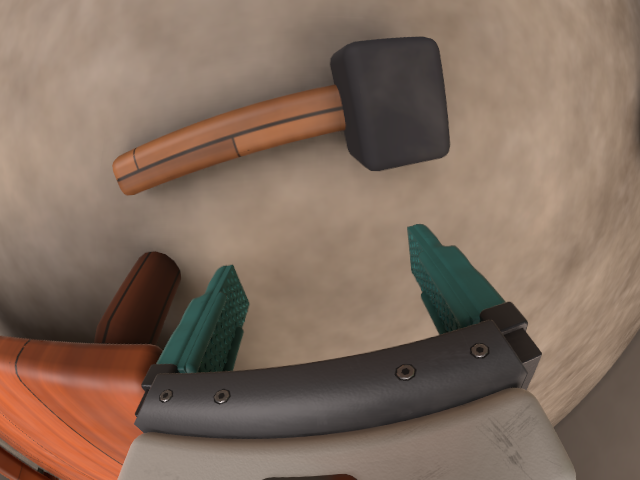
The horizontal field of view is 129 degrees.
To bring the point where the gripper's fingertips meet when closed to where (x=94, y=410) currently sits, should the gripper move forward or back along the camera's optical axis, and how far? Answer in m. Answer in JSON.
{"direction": "back", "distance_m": 0.062}

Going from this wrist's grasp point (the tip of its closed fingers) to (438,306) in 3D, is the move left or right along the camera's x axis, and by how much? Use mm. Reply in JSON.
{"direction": "right", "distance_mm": 47}

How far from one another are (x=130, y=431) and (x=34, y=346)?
7.1 cm

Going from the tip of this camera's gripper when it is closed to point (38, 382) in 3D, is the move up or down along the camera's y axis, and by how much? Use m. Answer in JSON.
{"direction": "down", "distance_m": 0.057}

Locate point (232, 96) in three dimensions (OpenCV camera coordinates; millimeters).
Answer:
(-58, -96, 167)

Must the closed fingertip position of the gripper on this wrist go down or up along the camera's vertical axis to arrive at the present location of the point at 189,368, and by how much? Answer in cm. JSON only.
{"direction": "down", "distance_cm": 2.9}

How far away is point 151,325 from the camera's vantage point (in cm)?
16.1

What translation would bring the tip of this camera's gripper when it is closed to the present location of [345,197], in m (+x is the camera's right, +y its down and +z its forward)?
(0.018, -0.048, 0.063)

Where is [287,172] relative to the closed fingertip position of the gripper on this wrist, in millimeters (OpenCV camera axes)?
(-25, -64, 47)

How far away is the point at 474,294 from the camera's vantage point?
83 mm

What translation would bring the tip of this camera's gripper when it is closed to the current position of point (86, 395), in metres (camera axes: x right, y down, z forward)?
(-0.107, 0.055, -0.068)

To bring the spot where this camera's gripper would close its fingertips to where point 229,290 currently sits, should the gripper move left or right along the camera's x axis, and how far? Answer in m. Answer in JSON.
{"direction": "left", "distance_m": 0.047}

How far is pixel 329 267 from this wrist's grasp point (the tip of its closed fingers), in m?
0.09

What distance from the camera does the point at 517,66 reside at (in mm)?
174

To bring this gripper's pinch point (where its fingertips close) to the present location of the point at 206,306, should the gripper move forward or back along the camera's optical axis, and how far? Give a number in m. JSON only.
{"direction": "back", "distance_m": 0.036}

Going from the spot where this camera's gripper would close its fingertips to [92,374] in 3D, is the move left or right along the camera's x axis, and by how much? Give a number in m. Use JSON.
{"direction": "left", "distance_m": 0.101}

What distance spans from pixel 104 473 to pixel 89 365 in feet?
0.75

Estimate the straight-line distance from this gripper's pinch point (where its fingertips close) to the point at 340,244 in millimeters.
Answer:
84

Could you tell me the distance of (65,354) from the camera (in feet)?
0.30

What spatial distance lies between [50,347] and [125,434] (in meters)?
0.06
